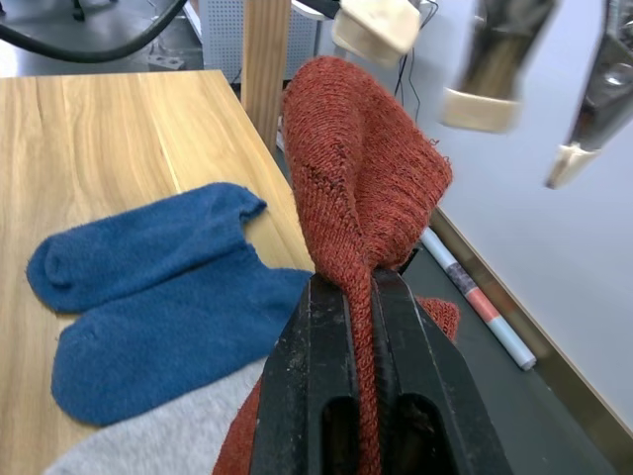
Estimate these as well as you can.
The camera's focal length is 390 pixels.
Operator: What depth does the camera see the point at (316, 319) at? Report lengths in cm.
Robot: Close to 7.0 centimeters.
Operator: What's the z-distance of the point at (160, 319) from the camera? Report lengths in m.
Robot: That's 0.259 meters.
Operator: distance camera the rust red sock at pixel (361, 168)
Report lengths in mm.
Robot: Approximately 101 millimeters.
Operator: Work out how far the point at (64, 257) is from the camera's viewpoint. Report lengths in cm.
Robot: Maybe 27.0 centimeters.
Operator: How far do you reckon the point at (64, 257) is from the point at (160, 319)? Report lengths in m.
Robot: I'd say 0.084 meters.
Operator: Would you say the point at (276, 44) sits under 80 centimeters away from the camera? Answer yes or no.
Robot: yes
